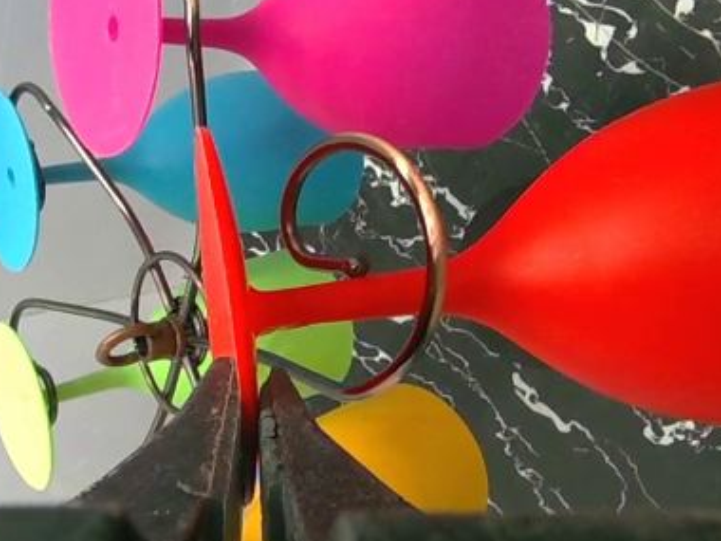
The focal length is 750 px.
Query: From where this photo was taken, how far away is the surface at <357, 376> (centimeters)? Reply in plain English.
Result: The surface at <357, 376> has a depth from the camera of 64.5 centimetres.
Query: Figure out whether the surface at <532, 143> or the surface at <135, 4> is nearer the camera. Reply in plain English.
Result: In this photo, of the surface at <135, 4> and the surface at <532, 143>, the one closer to the camera is the surface at <135, 4>.
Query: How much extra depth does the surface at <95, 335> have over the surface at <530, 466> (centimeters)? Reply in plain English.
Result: In this image, the surface at <95, 335> is behind the surface at <530, 466> by roughly 19.6 centimetres.
